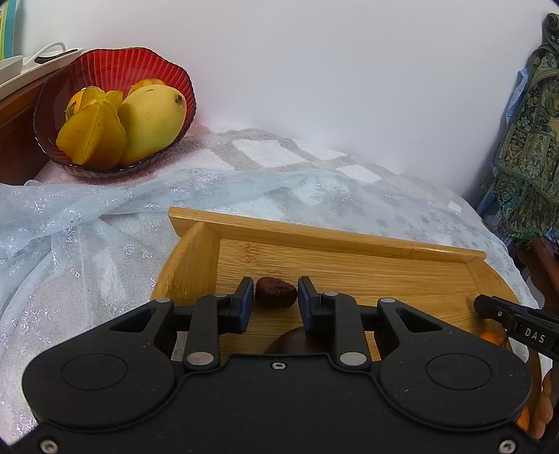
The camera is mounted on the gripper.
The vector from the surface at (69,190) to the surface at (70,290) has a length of 8.7 centimeters.
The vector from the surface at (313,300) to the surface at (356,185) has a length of 29.0 centimeters.
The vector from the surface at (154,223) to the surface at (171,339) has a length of 14.0 centimeters.
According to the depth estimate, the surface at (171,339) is 8.3 centimeters from the camera.
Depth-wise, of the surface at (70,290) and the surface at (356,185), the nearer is the surface at (70,290).
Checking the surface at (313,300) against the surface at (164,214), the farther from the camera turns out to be the surface at (164,214).
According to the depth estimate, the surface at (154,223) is 20.1 centimeters from the camera.
